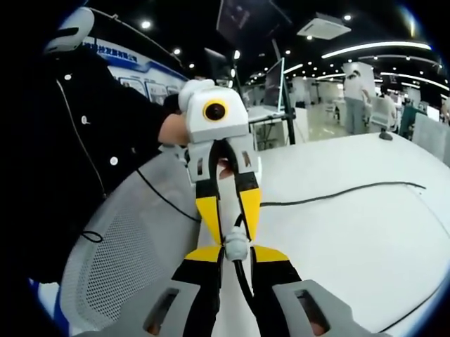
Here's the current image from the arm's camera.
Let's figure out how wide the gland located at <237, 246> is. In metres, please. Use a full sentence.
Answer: The true width of the gland located at <237, 246> is 0.021 m.
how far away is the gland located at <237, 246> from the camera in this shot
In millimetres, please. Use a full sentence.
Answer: The estimated depth of the gland located at <237, 246> from the camera is 111 mm.
